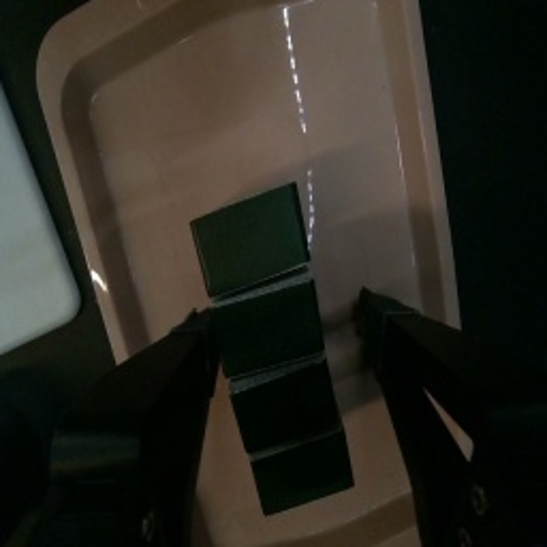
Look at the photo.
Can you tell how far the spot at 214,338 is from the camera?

Roughly 13.2 centimetres from the viewpoint.

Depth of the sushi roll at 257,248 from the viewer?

I'd estimate 12.2 centimetres.

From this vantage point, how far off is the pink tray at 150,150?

About 14.4 centimetres.

